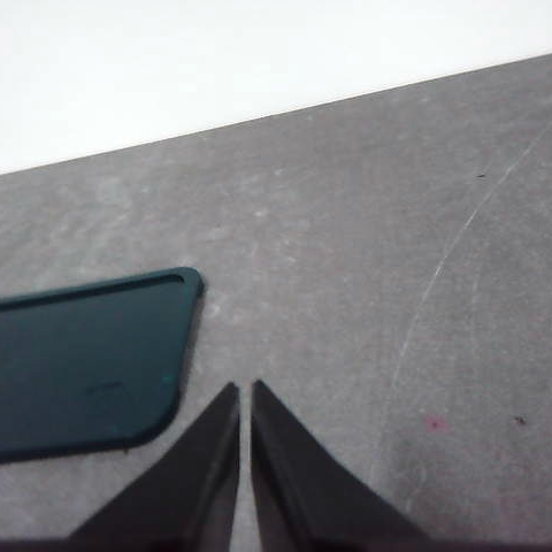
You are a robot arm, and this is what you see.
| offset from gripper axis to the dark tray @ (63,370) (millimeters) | left by 118, then down by 111 |
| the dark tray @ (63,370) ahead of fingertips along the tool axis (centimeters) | 19.2 |
